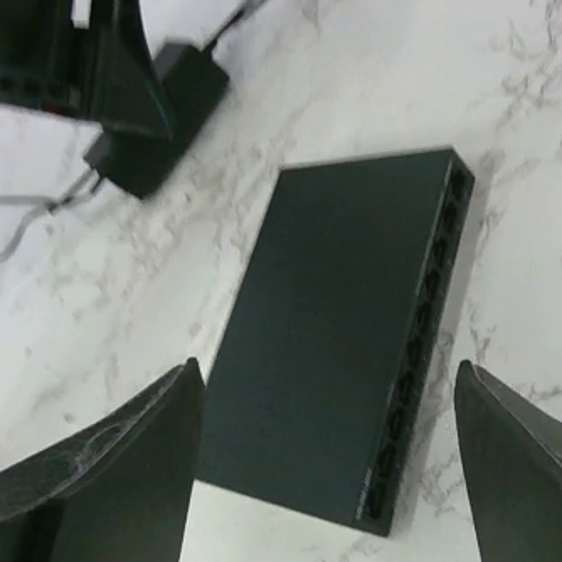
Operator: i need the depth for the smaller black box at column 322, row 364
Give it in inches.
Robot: About 10.5 inches from the camera.
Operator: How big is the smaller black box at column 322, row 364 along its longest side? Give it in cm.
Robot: 15.5 centimeters.
